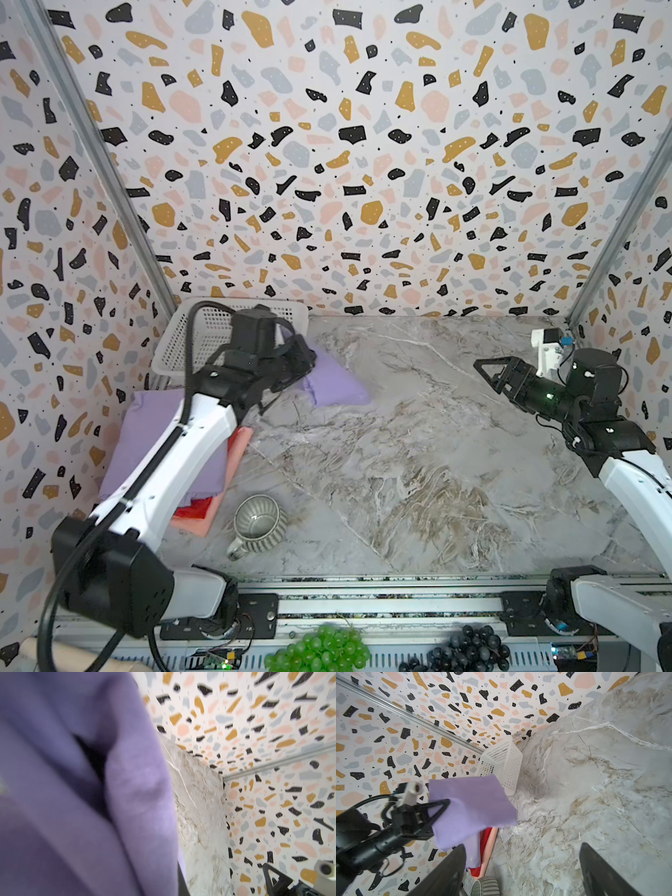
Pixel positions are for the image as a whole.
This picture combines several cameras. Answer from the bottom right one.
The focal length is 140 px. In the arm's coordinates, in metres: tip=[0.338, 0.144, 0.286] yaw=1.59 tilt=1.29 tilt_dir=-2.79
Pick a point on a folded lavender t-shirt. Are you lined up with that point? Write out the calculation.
Folded lavender t-shirt: pixel (473, 807)
Where the gripper would land if it went straight down: (640, 871)
Gap right in the image ~ -0.229 m
Gap up in the image ~ 0.124 m
Image right, in the arm's axes = (cos(yaw), sin(yaw)) = (cos(1.59), sin(1.59)) = (-0.019, 1.000)
Image up, in the arm's axes = (-sin(yaw), cos(yaw)) = (-1.000, -0.019)
Move = gap right * image right + gap up * image up = -0.229 * (-0.019, 1.000) + 0.124 * (-1.000, -0.019) = (-0.120, -0.231) m
New position = tip + move = (0.338, 0.144) + (-0.120, -0.231) = (0.218, -0.087) m
Distance to move = sqrt((-0.120)**2 + (-0.231)**2) = 0.260 m
Lined up (within 0.02 m)? 0.260 >= 0.02, so no
